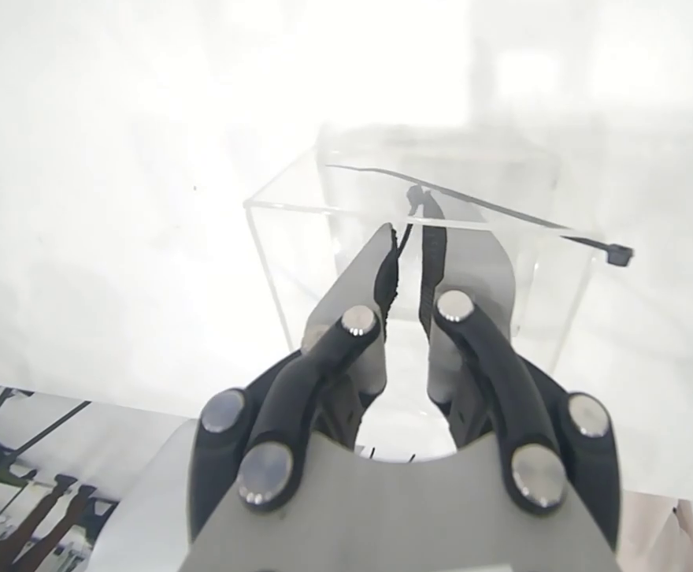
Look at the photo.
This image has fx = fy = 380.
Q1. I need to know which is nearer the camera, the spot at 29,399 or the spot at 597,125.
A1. spot at 597,125

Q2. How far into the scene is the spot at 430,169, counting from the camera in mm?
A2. 111

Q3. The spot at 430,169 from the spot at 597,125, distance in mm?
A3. 50

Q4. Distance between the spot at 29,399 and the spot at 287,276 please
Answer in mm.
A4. 3424

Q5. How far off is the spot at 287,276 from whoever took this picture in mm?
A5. 174

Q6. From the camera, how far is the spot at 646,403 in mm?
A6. 151

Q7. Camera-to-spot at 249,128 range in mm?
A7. 126

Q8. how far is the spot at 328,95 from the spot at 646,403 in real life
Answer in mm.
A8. 191

